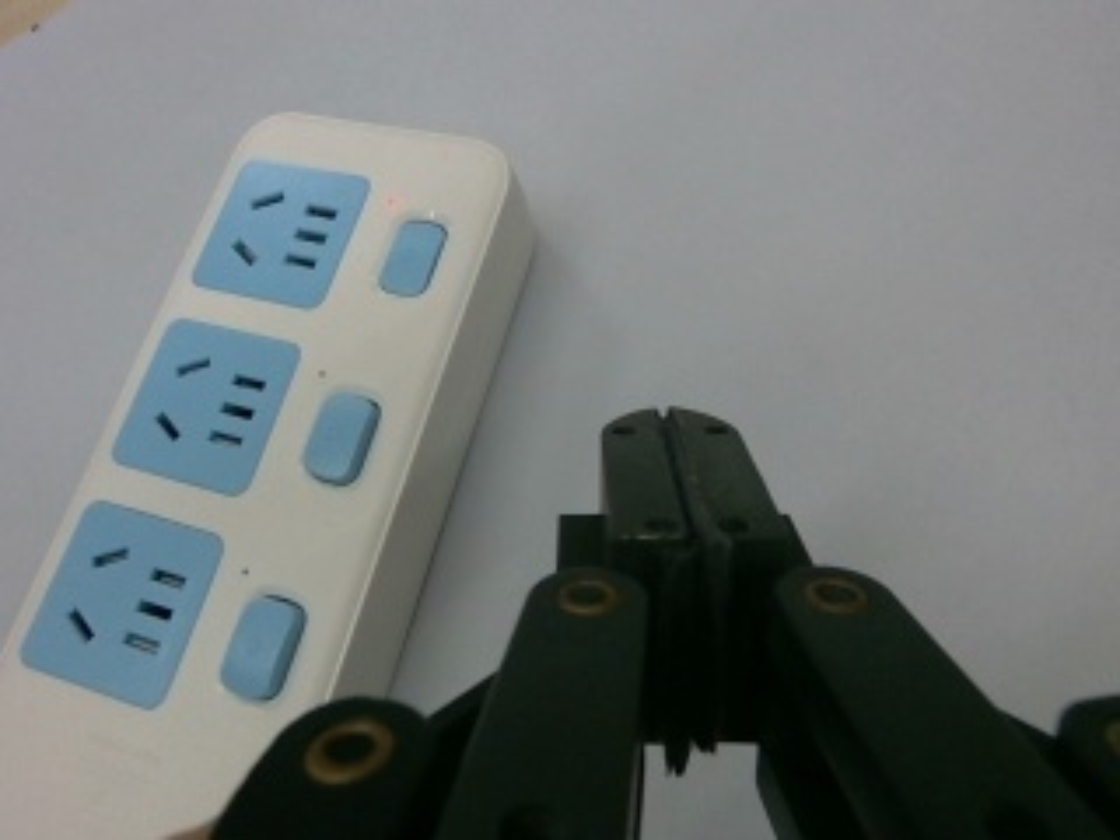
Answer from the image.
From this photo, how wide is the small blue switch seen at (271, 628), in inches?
0.5 in
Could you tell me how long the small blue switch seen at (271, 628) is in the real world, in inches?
0.7 in
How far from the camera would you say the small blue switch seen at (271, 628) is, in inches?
5.5 in
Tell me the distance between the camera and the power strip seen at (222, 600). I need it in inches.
5.7 in
